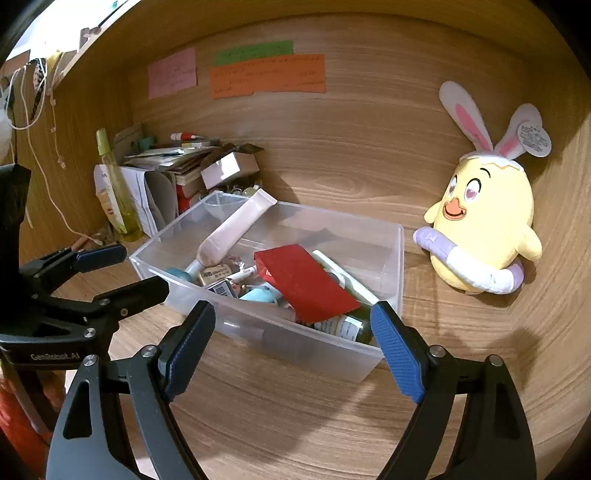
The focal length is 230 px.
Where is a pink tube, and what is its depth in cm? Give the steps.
Position in the image: (233, 229)
Opposite edges: (219, 225), (237, 242)
Size in pixels = √((237 - 219)² + (242 - 225)²) = 25 px
Real size ≈ 3.1 cm
Depth = focal length · real size / size in pixels = 230 · 3.1 / 25 = 28.5 cm
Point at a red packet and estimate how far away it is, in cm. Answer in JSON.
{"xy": [303, 284], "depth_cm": 20.9}
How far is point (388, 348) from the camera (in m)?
0.09
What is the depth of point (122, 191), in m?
0.31
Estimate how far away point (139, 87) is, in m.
0.34
